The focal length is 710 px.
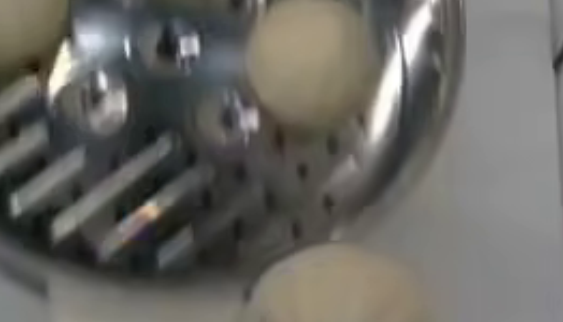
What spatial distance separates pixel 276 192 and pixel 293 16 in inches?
3.76

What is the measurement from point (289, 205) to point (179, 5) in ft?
0.42

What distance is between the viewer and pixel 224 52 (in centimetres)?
40.6

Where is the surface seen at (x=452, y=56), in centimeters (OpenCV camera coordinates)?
(8.6, -5.2, 35.9)

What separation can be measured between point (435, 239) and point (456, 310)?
0.06 metres

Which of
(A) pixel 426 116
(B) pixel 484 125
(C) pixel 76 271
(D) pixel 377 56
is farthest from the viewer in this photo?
(B) pixel 484 125

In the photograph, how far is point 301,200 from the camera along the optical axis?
1.295ft

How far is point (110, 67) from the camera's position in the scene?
39.1 cm

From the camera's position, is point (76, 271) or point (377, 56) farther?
point (377, 56)

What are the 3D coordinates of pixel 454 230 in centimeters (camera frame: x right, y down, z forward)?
(14.4, 5.9, 58.5)

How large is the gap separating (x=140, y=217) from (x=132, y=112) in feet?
0.19

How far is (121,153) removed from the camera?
38.0 cm

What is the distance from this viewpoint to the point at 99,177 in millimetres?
374

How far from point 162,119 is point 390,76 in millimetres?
127

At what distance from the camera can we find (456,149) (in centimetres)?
60.4

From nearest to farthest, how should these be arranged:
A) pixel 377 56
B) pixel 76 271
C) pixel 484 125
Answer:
pixel 76 271, pixel 377 56, pixel 484 125

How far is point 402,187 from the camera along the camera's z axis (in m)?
0.34

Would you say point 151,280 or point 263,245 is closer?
point 151,280

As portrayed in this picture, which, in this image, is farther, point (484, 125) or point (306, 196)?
point (484, 125)

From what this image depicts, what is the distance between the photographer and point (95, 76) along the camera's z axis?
0.39m

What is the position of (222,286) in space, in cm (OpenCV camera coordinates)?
(-2.7, 5.7, 32.1)

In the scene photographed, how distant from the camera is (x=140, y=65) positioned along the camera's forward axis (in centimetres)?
39.4

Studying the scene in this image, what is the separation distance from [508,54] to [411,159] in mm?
333
